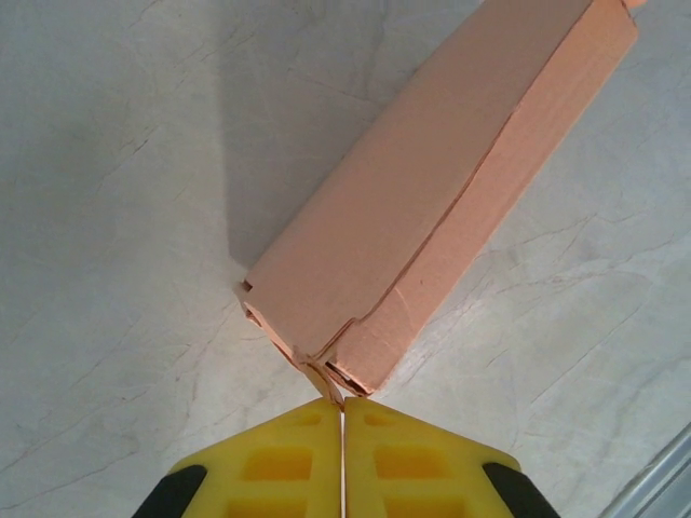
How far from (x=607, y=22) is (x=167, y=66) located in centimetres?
17.7

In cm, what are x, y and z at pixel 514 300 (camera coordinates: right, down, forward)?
(10.2, 2.3, 24.7)

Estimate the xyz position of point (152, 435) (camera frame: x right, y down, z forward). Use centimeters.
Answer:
(-8.8, 8.3, 19.9)

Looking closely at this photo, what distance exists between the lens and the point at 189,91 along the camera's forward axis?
0.653 ft

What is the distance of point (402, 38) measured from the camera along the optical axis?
225 millimetres

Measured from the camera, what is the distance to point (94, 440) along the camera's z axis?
193 millimetres

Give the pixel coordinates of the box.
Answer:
(432, 205)

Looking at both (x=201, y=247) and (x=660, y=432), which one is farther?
(x=660, y=432)

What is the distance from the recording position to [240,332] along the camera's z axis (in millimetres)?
208

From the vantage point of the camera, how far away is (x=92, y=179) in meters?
0.190

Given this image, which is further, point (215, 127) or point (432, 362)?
point (432, 362)

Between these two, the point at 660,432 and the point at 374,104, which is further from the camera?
the point at 660,432

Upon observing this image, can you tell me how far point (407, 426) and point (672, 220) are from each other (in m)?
0.294

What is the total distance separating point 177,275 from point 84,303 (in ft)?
0.137

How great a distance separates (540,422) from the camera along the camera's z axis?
25.4cm

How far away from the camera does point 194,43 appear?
0.199 metres

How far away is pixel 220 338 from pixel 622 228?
0.251 meters

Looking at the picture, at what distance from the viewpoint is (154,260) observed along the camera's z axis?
198mm
